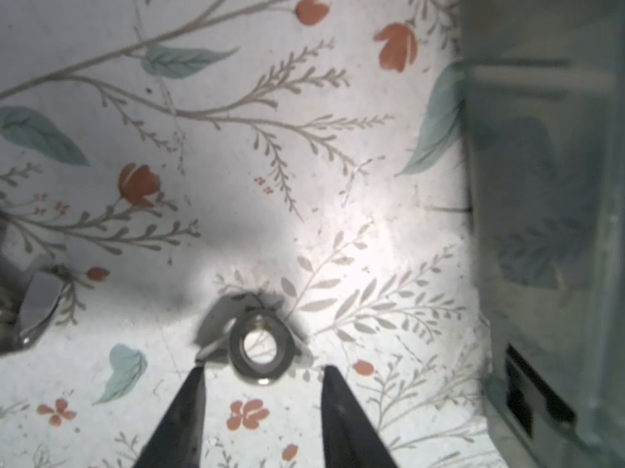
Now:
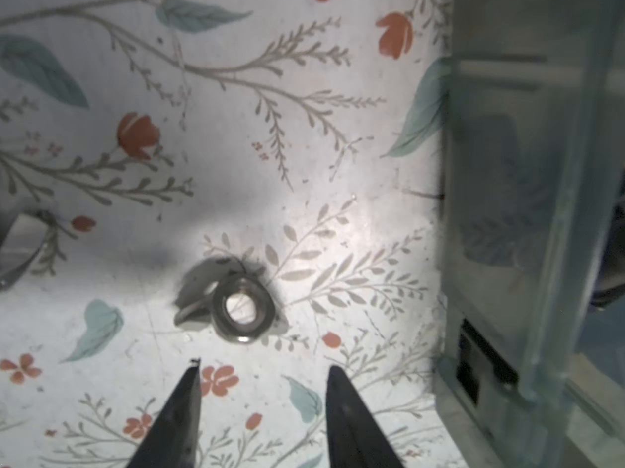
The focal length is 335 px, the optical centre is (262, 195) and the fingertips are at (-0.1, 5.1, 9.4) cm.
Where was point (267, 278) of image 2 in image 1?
[286, 311]
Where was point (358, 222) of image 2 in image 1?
[378, 245]
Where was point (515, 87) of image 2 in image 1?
[538, 96]
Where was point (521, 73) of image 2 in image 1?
[544, 79]
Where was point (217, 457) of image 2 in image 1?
out of view
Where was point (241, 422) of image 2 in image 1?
[277, 454]
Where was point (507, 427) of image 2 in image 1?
out of view
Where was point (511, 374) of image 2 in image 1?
[568, 413]
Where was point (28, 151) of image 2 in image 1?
[37, 212]
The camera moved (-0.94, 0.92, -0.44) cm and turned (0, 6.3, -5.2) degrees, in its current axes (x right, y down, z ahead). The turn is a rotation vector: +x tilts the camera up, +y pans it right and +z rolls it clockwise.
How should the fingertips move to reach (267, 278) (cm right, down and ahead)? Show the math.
Match in image 1: (286, 311)
Lens distortion: small
Corrected for the turn = (286, 311) rotated by (0, -6.3, 5.2) degrees = (239, 311)
Shift in y = 311 − 278 = 33 px
Pixels from centre = 311 − 195 = 116 px
Depth = (focal length × move down − pixels from centre × move ahead) / shift = (335 × 0.92 − 116 × (-0.44)) / 33 = (308.2 − (-51.04)) / 33 = 359.24 / 33 = 10.9 cm
Right of the camera ≈ 0.2 cm
Down from the camera ≈ 2.5 cm
From the fingertips = (right, down, depth) − fingertips = (0.2, 2.5, 10.9) − (-0.1, 5.1, 9.4) = (0.3, -2.6, 1.5) cm
Is that point where the fingertips would close? no
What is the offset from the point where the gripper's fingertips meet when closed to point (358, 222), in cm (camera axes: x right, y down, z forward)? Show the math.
Match in image 1: (378, 245)
Lens distortion: small
Corrected for the turn = (378, 245) rotated by (0, -6.3, 5.2) degrees = (333, 252)
Shift in y = 252 − 222 = 30 px
Pixels from centre = 252 − 195 = 57 px
Depth = (focal length × move down − pixels from centre × move ahead) / shift = (335 × 0.92 − 57 × (-0.44)) / 30 = (308.2 − (-25.08)) / 30 = 333.28 / 30 = 11.1 cm
Right of the camera = (x − centre x) × depth / focal length = (358 − 262) × 11.1 / 335 = 3.2 cm
Down from the camera = (y − centre y) × depth / focal length = (222 − 195) × 11.1 / 335 = 0.9 cm
From the fingertips = (right, down, depth) − fingertips = (3.2, 0.9, 11.1) − (-0.1, 5.1, 9.4) = (3.3, -4.2, 1.7) cm
Is that point where the fingertips would close? no
